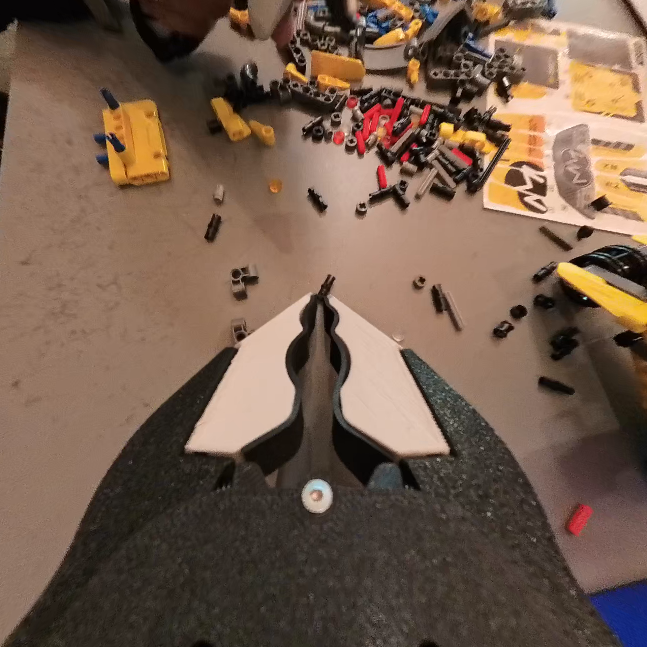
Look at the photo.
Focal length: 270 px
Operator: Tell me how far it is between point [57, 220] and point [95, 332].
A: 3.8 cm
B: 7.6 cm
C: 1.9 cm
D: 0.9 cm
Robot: B
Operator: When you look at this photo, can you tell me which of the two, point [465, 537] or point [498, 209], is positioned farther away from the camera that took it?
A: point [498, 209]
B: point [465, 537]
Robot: A
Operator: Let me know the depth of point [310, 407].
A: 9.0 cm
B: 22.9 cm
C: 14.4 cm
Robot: C
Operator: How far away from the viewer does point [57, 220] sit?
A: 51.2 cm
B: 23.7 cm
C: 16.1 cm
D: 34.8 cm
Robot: C
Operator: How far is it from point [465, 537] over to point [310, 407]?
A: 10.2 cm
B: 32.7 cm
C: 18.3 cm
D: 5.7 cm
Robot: A
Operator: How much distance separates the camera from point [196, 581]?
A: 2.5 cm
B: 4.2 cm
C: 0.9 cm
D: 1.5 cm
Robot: B
